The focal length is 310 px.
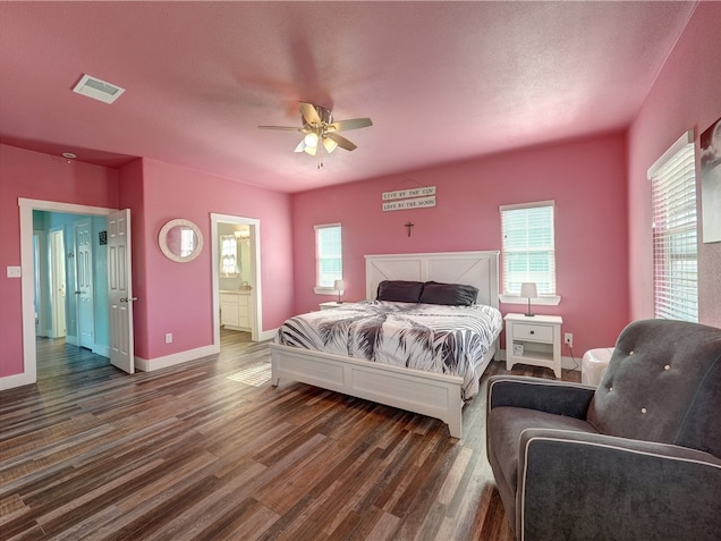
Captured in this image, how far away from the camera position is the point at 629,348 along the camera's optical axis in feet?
5.09

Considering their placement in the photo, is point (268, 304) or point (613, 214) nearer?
point (613, 214)

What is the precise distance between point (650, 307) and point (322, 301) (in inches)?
175

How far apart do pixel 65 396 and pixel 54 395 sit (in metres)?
0.14

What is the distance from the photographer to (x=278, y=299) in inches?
226

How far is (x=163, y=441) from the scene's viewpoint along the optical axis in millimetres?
2280

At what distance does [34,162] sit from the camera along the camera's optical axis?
352cm

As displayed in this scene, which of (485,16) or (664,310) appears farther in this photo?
(664,310)

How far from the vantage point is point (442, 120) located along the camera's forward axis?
9.61 ft

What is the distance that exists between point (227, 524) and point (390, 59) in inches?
112

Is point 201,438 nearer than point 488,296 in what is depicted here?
Yes

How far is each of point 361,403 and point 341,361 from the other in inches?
17.5

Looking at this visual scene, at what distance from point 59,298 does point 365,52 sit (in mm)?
6969

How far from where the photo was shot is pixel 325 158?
3.93 metres

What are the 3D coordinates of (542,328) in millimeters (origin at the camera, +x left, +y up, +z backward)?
(-2029, -643, -3412)

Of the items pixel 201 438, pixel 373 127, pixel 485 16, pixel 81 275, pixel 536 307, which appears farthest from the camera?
pixel 81 275

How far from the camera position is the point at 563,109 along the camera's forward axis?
9.03 feet

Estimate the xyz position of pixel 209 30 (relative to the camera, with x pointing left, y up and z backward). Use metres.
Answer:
(0.86, 1.37, -1.75)

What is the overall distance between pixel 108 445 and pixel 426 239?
403cm

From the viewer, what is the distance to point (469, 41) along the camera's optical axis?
187 centimetres

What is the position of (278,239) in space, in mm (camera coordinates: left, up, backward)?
(1532, 574, -5733)

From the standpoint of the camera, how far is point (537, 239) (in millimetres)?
3813

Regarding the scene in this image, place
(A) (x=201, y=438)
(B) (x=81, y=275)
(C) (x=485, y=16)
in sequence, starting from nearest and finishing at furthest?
1. (C) (x=485, y=16)
2. (A) (x=201, y=438)
3. (B) (x=81, y=275)
